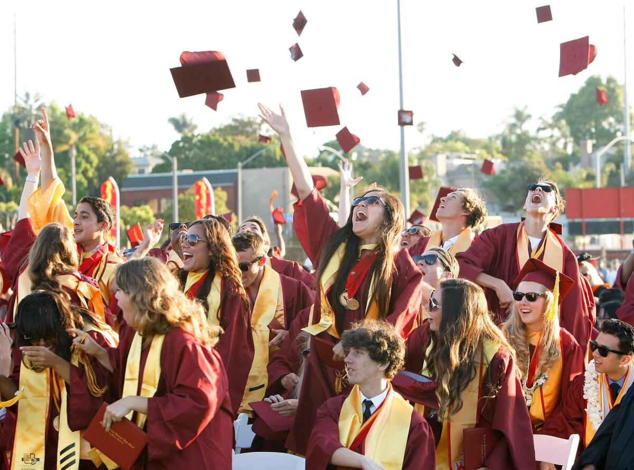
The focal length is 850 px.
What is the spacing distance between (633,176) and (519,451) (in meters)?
53.1

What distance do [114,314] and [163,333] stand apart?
2.07m

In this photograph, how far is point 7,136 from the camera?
5859 centimetres

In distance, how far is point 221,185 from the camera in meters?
58.8

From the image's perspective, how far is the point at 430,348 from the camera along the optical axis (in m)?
4.51

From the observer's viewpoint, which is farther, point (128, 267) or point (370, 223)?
point (370, 223)

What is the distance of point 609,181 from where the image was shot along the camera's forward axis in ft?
192

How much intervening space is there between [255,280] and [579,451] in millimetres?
2487

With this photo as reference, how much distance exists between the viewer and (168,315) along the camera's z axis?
377cm

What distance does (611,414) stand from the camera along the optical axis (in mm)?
4074

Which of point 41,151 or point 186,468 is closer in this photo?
point 186,468

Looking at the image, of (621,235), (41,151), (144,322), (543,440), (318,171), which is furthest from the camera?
(318,171)

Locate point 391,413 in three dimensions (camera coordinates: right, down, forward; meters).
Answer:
(0.35, 0.84, 4.00)

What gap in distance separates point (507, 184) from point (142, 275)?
54196 mm

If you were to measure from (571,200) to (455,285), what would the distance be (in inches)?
1169

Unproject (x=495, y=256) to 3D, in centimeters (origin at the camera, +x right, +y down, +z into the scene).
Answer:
(138, 16, 657)

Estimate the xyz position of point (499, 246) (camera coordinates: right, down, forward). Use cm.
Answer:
(141, 9, 655)

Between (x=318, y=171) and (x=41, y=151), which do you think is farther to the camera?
(x=318, y=171)

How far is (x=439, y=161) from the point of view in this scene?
75062mm

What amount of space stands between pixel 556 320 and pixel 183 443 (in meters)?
2.69

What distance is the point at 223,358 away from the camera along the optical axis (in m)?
5.21

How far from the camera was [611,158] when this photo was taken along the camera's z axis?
63469 millimetres

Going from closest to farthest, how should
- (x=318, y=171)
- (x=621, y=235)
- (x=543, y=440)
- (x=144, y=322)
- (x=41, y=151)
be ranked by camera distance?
(x=144, y=322), (x=543, y=440), (x=41, y=151), (x=621, y=235), (x=318, y=171)
